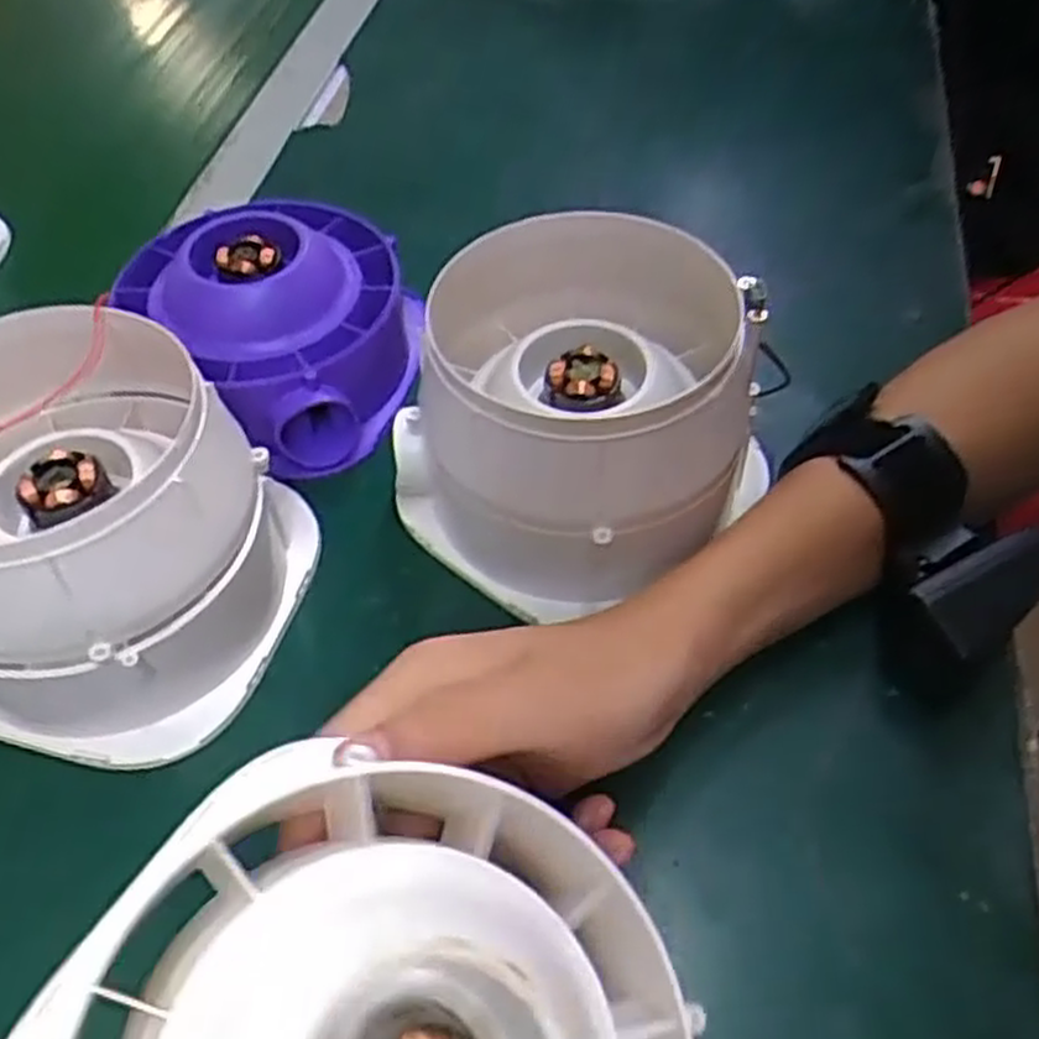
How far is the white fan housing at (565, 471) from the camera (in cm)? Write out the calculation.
Endpoints: (572, 210), (572, 619)
Actual size ≈ 16.0 cm
Size in the image = 619 - 210 = 409 px
Focal length ≈ 950 px
Depth = focal length · actual size / size in the image = 950 · 16.0 / 409 = 37.2 cm
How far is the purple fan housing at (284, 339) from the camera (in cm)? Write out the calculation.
Endpoints: (158, 235), (371, 453)
Actual size ≈ 14.2 cm
Size in the image = √((371 - 158)² + (453 - 235)²) = 305 px
Depth = focal length · actual size / size in the image = 950 · 14.2 / 305 = 44.2 cm
